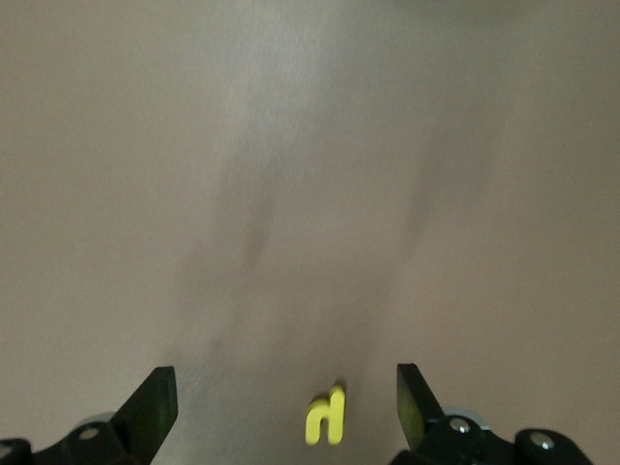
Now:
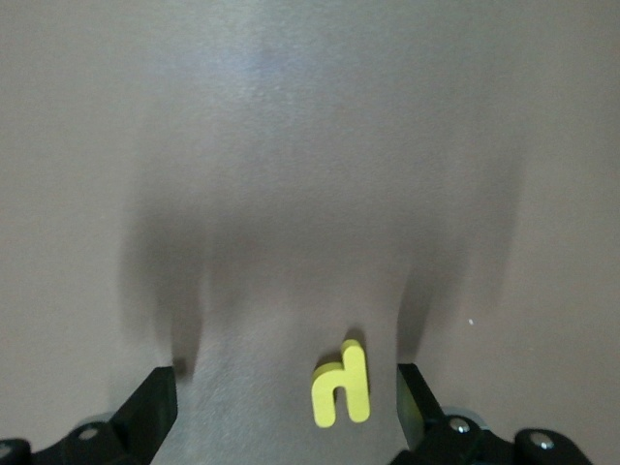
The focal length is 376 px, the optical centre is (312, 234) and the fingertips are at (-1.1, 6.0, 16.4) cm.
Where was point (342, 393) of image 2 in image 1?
[325, 423]
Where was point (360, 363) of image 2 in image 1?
[341, 404]
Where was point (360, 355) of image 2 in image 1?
[342, 397]
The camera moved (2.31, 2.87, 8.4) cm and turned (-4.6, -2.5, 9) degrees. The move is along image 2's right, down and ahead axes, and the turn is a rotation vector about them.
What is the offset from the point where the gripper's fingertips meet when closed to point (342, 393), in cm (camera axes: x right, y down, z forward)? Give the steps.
In image 1: (325, 423)
Lens distortion: small
With the camera's turn undone = (325, 423) rotated by (4.6, 2.5, -9) degrees = (367, 382)
Disparity in x = 367 - 342 = 25 px
Pixels from centre = 367 - 312 = 55 px
Depth = (focal length × move right - pixels from centre × move ahead) / disparity = (376 × 2.31 - 55 × 8.4) / 25 = (868.56 - 462) / 25 = 406.56 / 25 = 16.3 cm
Right of the camera = (x - centre x) × depth / focal length = (342 - 312) × 16.3 / 376 = 1.3 cm
Down from the camera = (y - centre y) × depth / focal length = (393 - 234) × 16.3 / 376 = 6.9 cm
Offset = (right, down, depth) - fingertips = (1.3, 6.9, 16.3) - (-1.1, 6.0, 16.4) = (2.4, 0.9, -0.1) cm
Would closing now pinch that exact spot? maybe
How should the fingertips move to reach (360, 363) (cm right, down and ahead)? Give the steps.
In image 1: (341, 404)
Lens distortion: small
With the camera's turn undone = (341, 404) rotated by (4.6, 2.5, -9) degrees = (380, 362)
Disparity in x = 380 - 360 = 20 px
Pixels from centre = 380 - 312 = 68 px
Depth = (focal length × move right - pixels from centre × move ahead) / disparity = (376 × 2.31 - 68 × 8.4) / 20 = (868.56 - 571.2) / 20 = 297.36 / 20 = 14.9 cm
Right of the camera = (x - centre x) × depth / focal length = (360 - 312) × 14.9 / 376 = 1.9 cm
Down from the camera = (y - centre y) × depth / focal length = (363 - 234) × 14.9 / 376 = 5.1 cm
Offset = (right, down, depth) - fingertips = (1.9, 5.1, 14.9) - (-1.1, 6.0, 16.4) = (3.0, -0.9, -1.5) cm
Would closing now pinch that exact spot? maybe
